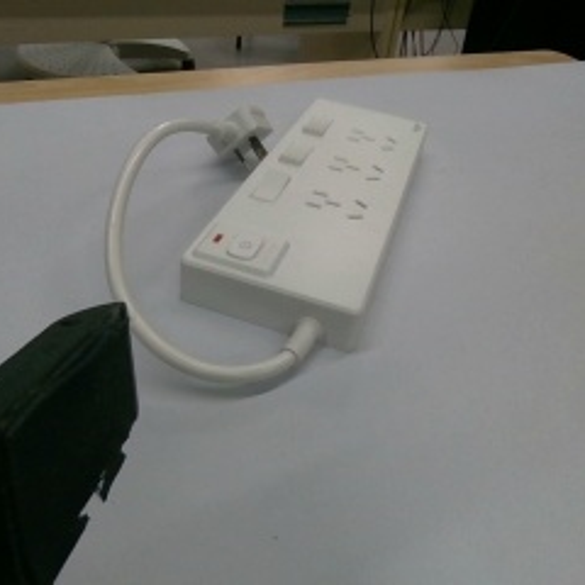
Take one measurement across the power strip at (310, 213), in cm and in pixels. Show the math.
Physical size ≈ 8.4 cm
Opposite edges: (238, 190), (388, 239)
Size in pixels = √((388 − 238)² + (239 − 190)²) = 158 px
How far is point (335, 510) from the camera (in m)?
0.184
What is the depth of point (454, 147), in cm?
41.3
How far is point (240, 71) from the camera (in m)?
0.535
